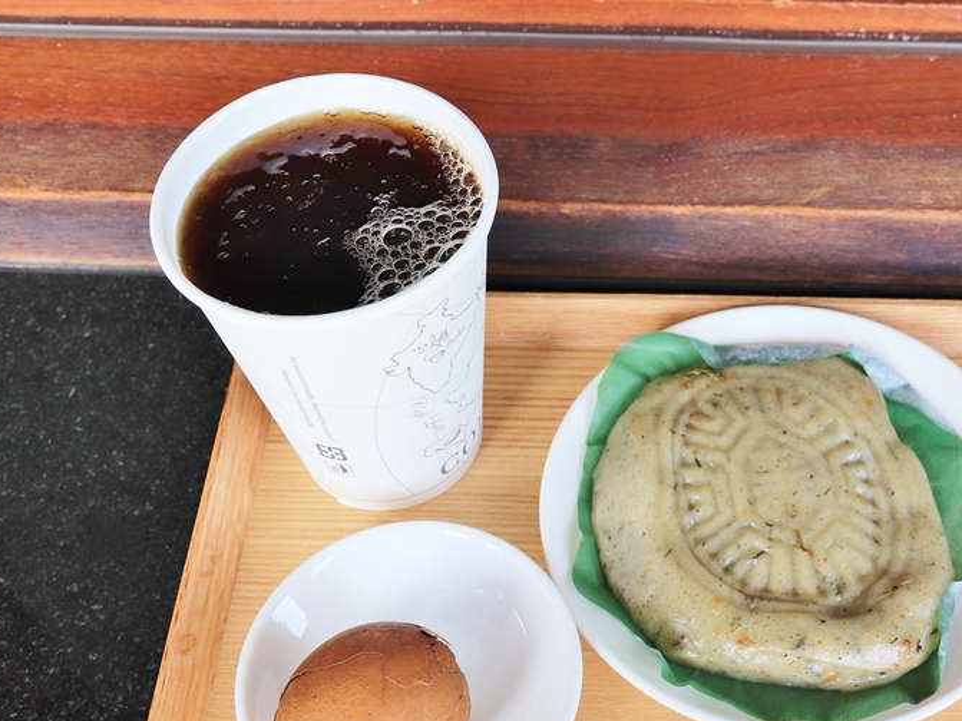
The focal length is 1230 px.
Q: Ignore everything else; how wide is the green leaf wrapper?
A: 0.106 metres
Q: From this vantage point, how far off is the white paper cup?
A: 0.298 metres
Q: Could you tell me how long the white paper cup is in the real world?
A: 0.113 metres
